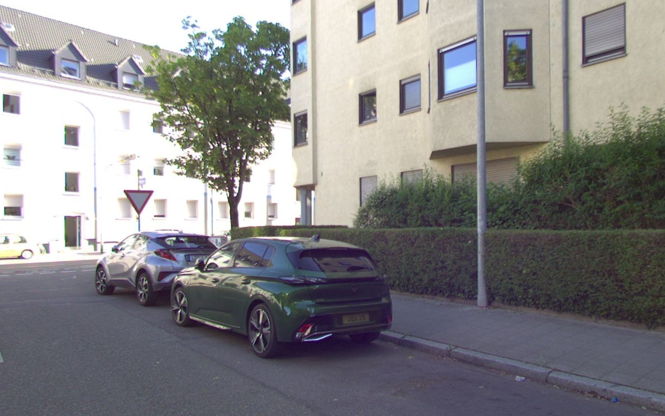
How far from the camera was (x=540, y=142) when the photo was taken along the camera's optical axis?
10.5 meters

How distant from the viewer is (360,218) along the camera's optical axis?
1291 centimetres

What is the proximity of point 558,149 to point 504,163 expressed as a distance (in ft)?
9.97

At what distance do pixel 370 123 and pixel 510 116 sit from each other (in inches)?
220

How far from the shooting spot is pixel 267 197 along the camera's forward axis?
43361mm

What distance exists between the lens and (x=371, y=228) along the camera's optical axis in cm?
1231

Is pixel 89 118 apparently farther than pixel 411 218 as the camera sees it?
Yes

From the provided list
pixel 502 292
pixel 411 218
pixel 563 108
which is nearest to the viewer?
pixel 502 292

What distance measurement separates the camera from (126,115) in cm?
3565

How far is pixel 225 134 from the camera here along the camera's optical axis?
19.8 metres

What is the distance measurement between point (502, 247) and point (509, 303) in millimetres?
911

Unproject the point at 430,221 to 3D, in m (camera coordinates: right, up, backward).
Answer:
(2.21, -0.28, -10.57)

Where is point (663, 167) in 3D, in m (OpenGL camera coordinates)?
(5.00, 0.61, -6.92)

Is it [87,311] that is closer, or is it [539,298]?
[539,298]

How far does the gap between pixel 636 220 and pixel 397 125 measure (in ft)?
26.6

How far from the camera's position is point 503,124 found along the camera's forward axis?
417 inches

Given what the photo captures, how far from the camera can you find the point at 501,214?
909 cm

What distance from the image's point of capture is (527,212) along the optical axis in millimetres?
8809

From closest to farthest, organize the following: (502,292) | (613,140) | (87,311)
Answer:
(502,292) → (613,140) → (87,311)

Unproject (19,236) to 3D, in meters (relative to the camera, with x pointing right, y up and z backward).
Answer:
(-17.41, -1.58, -27.92)

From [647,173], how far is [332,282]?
17.3 ft

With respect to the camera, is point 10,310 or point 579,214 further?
point 10,310

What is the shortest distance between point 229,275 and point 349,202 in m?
9.95
